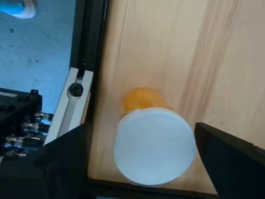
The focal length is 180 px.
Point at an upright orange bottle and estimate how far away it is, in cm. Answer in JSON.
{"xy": [153, 140], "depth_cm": 9.3}
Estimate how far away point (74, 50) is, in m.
0.138
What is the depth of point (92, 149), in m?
0.168
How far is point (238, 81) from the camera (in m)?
0.152
